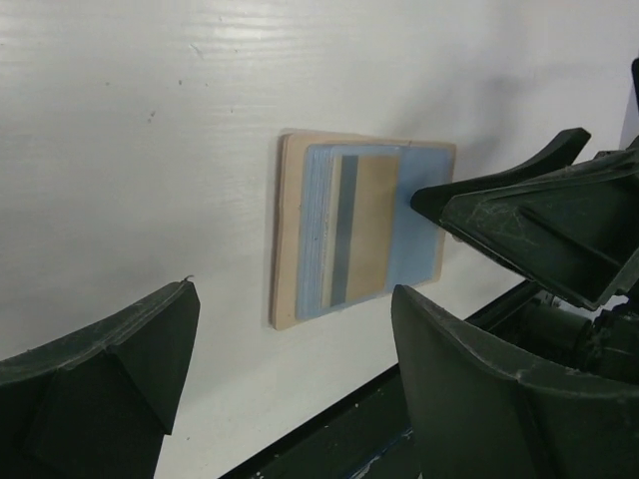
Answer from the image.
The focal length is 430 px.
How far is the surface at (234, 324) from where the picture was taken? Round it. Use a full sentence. The z-distance from the camera to the surface at (234, 324) is 22 centimeters.
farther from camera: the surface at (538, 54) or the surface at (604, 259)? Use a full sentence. Between the surface at (538, 54) and the surface at (604, 259), the one lying at greater depth is the surface at (538, 54).
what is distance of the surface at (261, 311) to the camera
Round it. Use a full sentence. In camera coordinates, the surface at (261, 311) has a depth of 23 centimeters.
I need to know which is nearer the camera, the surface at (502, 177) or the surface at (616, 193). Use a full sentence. In the comparison between the surface at (502, 177) and the surface at (616, 193), the closer to the camera is the surface at (616, 193).
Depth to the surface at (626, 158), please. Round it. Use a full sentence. The surface at (626, 158) lies at roughly 21 centimeters from the camera.
